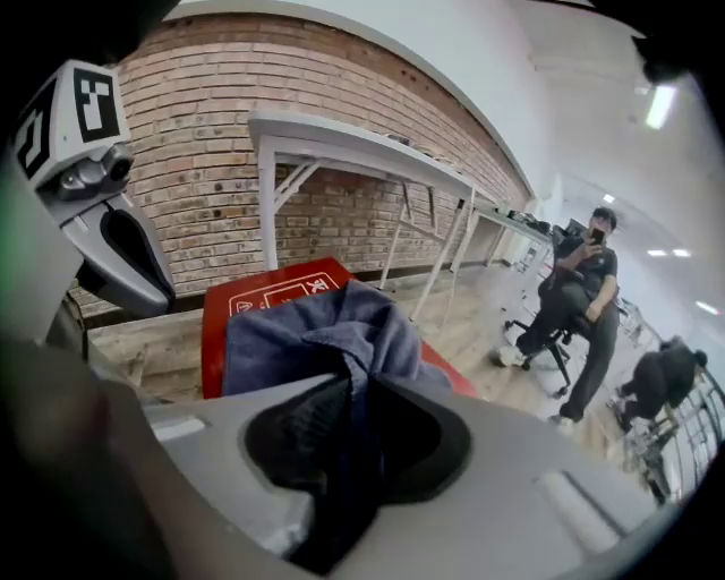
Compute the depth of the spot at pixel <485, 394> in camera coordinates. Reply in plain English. That's 64.8 cm.
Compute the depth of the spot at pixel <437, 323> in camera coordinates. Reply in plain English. That's 104.0 cm.
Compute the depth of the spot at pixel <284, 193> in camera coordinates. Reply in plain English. That's 39.2 cm.
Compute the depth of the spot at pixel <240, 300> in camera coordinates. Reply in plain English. That's 17.4 cm.
